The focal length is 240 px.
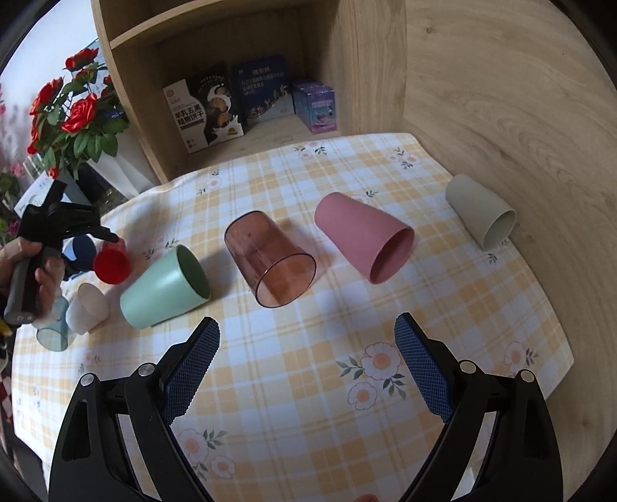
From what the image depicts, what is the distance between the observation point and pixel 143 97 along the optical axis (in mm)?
322

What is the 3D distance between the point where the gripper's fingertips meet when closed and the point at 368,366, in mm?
121

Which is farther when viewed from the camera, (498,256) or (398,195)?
(398,195)

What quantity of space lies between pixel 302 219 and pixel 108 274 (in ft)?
1.09

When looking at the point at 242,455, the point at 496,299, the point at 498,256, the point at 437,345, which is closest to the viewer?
the point at 437,345

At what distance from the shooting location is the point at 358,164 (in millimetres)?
408

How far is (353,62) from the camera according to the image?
13.31 inches

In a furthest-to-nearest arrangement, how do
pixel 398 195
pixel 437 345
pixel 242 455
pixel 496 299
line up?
pixel 398 195
pixel 496 299
pixel 242 455
pixel 437 345

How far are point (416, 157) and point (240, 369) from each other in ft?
1.54

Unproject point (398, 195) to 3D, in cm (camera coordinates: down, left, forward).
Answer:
(-9.7, -14.9, 34.7)

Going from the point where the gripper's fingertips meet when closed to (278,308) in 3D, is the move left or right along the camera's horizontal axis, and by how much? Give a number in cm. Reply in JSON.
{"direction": "left", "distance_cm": 2.9}

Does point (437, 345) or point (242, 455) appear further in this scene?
point (242, 455)

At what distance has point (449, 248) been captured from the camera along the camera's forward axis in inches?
10.89

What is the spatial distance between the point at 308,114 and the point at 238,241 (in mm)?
448

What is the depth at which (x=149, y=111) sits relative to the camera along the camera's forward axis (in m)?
0.35

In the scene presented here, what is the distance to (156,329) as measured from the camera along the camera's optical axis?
25.4 centimetres

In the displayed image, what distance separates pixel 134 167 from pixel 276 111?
0.45 metres

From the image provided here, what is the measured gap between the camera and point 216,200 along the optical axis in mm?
390

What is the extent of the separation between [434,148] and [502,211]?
24.3 cm

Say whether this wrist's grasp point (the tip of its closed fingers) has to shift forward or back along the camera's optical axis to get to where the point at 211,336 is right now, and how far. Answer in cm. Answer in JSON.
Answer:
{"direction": "back", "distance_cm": 2.8}

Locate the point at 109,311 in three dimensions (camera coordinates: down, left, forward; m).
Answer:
(0.086, 0.307, 0.276)

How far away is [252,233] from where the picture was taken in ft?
0.80

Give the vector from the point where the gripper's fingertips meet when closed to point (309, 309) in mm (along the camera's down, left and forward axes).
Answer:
(20, -4, 124)

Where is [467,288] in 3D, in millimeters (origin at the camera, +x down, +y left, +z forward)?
(38, -198, 239)

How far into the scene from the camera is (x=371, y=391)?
0.632ft

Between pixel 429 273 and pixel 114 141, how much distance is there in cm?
52.9

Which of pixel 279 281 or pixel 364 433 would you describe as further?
pixel 279 281
